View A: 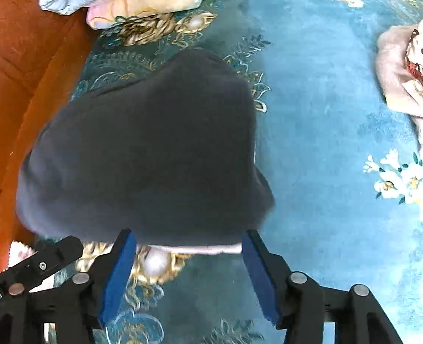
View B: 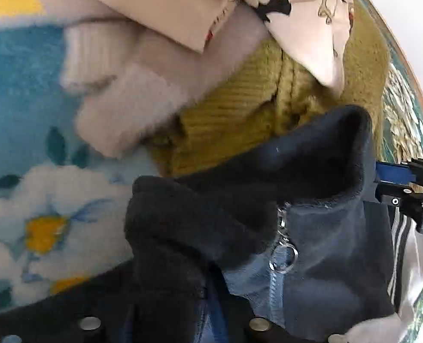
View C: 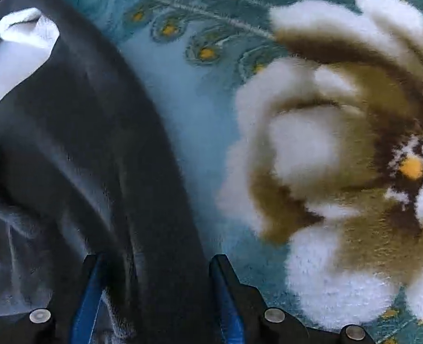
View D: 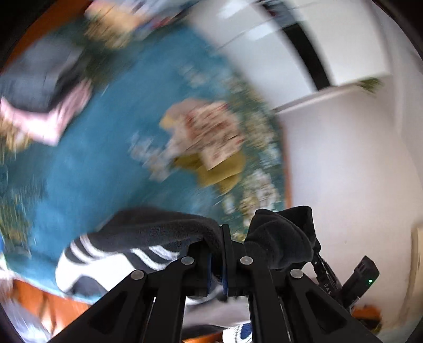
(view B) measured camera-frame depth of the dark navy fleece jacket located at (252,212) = 11 centimeters
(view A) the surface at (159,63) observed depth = 51 centimeters
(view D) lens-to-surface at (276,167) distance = 127 centimeters
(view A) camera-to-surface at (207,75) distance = 22 centimeters
